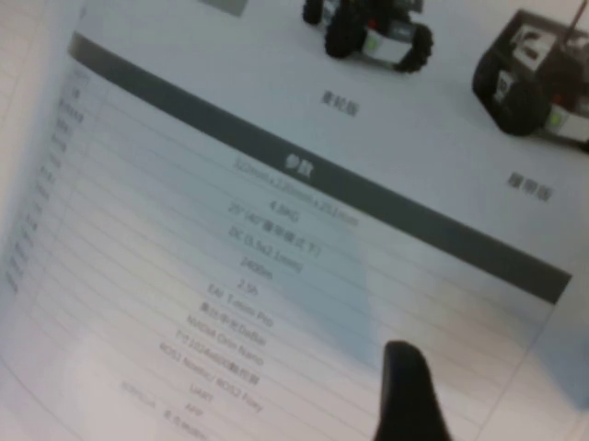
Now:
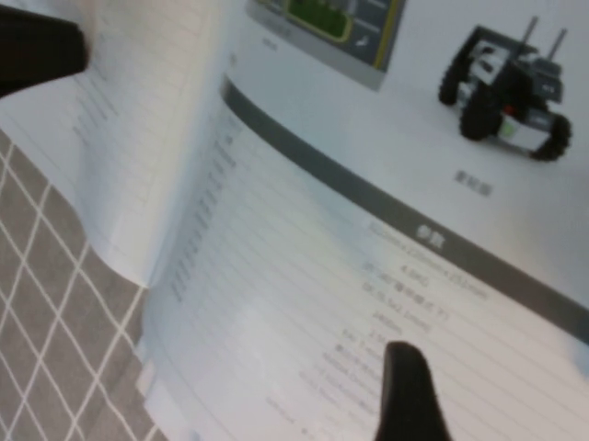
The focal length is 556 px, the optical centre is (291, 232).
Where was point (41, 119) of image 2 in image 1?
out of view
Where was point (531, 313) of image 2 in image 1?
[404, 235]
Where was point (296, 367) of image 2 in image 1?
[156, 338]
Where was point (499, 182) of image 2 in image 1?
[364, 100]
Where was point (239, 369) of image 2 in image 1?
[88, 355]
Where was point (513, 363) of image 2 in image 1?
[389, 292]
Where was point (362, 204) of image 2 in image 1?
[226, 139]
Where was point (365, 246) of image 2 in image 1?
[231, 186]
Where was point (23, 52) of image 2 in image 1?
out of view
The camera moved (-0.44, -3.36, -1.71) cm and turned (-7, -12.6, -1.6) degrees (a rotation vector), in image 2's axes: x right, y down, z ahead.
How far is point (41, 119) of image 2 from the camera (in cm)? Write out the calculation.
Match in image 1: out of view, so can't triangulate
Depth ≈ 30.4 cm
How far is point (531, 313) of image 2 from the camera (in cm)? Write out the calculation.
Match in image 1: (404, 235)
Lens distortion: small
Corrected for the turn = (404, 235) rotated by (7, 12.6, 1.6) degrees = (542, 169)
Disparity in y = 169 - 313 = -144 px
Pixels from centre = 169 - 232 = -63 px
Depth = (focal length × move down - pixels from centre × move ahead) / disparity = (556 × (-3.36) - (-63) × (-1.71)) / (-144) = (-1868.16 - 107.73) / (-144) = -1975.89 / (-144) = 13.7 cm
